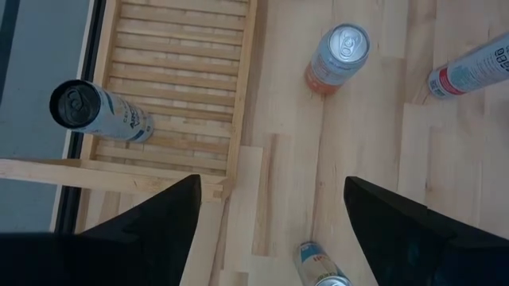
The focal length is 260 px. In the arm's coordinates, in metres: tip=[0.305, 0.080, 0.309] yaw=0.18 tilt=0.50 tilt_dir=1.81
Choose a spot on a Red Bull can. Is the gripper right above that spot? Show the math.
Red Bull can: pixel (479, 70)
Where the gripper would land: (269, 186)
Error right in the image ~ 0.284 m
Error up in the image ~ 0.153 m
Image right, in the arm's axes = (cos(yaw), sin(yaw)) = (cos(0.18), sin(0.18)) = (0.984, 0.179)
Image up, in the arm's axes = (-sin(yaw), cos(yaw)) = (-0.179, 0.984)
Move = error right * image right + error up * image up = 0.284 * (0.984, 0.179) + 0.153 * (-0.179, 0.984) = (0.252, 0.201) m
Target = tip + move = (0.305, 0.080) + (0.252, 0.201) = (0.557, 0.281) m
Distance to move = sqrt(0.252**2 + 0.201**2) = 0.322 m
Lined up (within 0.02 m)? 0.322 >= 0.02, so no
